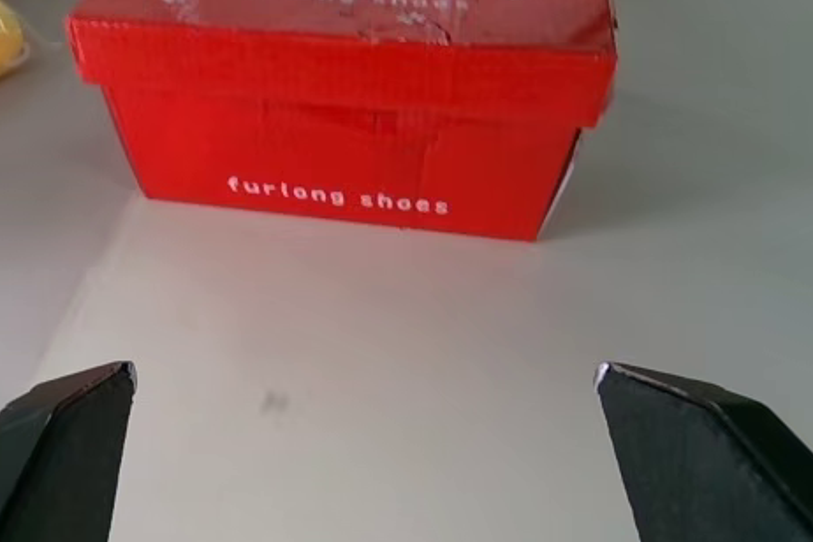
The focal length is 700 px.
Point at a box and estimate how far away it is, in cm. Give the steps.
Location: (391, 78)
Edge pixels: (99, 84), (609, 84)
Size in the image = 609 - 99 = 510 px
Real size ~ 18.2 cm
Distance = focal length * real size / size in the image = 700 * 18.2 / 510 = 25.0 cm
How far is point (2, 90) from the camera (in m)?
0.355
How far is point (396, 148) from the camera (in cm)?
26.3
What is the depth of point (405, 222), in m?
0.300
